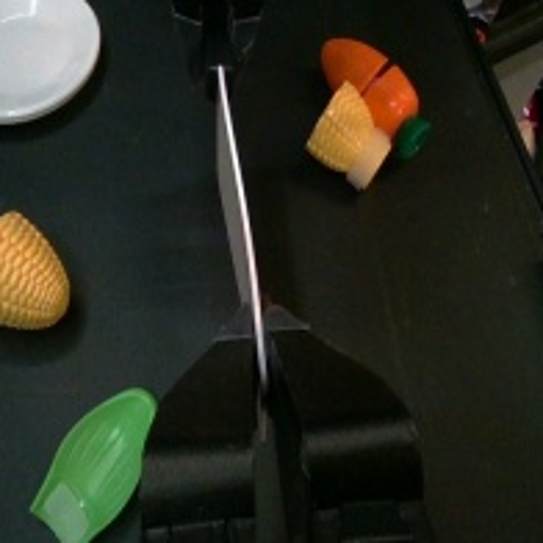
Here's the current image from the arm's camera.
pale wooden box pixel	Pale wooden box not found
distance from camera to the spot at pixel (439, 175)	313 millimetres
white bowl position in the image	(20, 45)
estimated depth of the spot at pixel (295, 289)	266 millimetres
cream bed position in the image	No cream bed in view
